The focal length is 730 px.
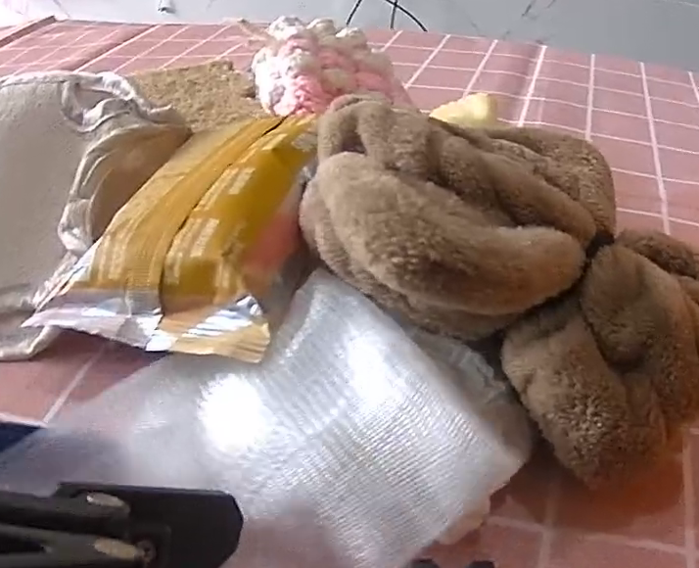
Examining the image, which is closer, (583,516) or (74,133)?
(583,516)

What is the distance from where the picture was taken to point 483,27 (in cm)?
148.0

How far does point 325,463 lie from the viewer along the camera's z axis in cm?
16.5

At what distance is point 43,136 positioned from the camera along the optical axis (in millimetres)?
275

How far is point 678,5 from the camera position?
1.312 metres

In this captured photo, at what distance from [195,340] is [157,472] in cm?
3.6

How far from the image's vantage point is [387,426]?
16.5 centimetres

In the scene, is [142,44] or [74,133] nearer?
[74,133]

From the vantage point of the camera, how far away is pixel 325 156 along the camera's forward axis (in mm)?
191

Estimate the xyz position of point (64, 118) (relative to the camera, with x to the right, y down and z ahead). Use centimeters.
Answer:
(-11.7, -7.0, 28.0)

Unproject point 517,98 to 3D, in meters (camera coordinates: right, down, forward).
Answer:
(0.100, -0.117, 0.440)

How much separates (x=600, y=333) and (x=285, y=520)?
0.084 meters

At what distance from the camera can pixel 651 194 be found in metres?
0.327

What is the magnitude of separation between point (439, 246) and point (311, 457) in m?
0.060

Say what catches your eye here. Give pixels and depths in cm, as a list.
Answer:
- plush [513, 258]: 14.7 cm
- bag [327, 453]: 16.6 cm

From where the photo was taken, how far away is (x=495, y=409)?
17.7 cm

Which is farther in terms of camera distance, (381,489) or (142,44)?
(142,44)

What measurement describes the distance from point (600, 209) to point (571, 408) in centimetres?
6.8
